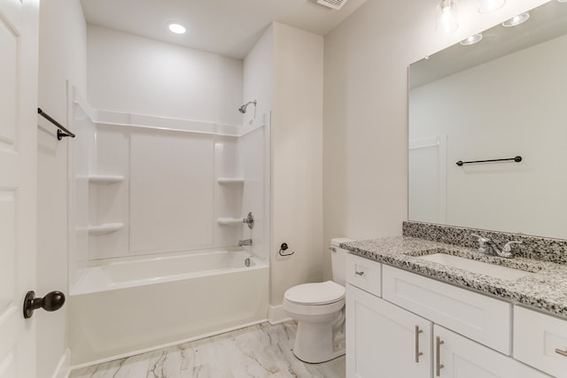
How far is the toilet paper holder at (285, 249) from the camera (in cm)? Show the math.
Opposite edges: (278, 251), (294, 251)
Real span ≈ 15.5 cm
Span in pixels = 294 - 278 = 16 px
Focal length ≈ 270 px
Depth = focal length * real span / span in pixels = 270 * 15.5 / 16 = 261.6 cm
